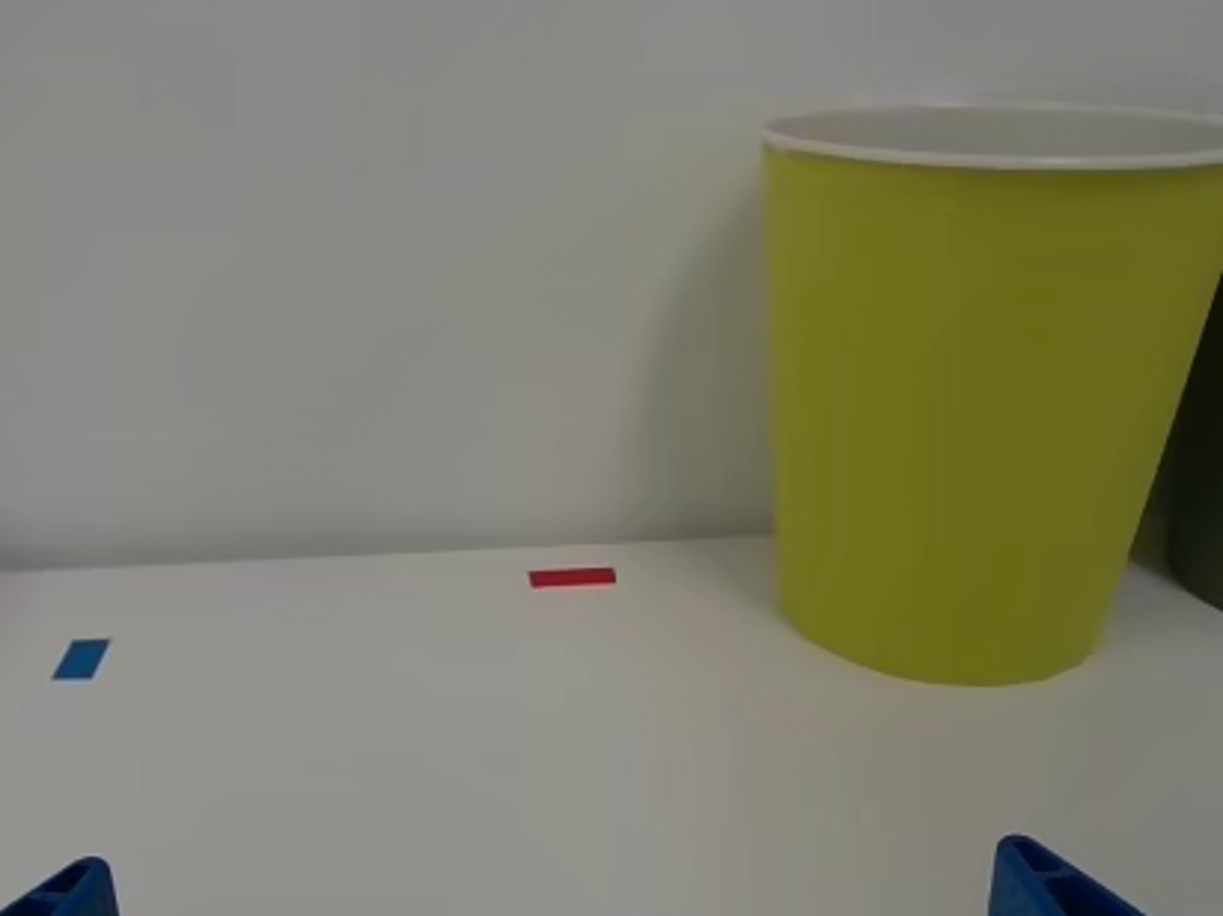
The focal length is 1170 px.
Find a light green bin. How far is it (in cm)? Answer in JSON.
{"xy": [998, 397], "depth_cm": 45.0}
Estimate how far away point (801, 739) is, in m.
0.492
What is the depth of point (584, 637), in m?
0.575
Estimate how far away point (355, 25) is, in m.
0.548
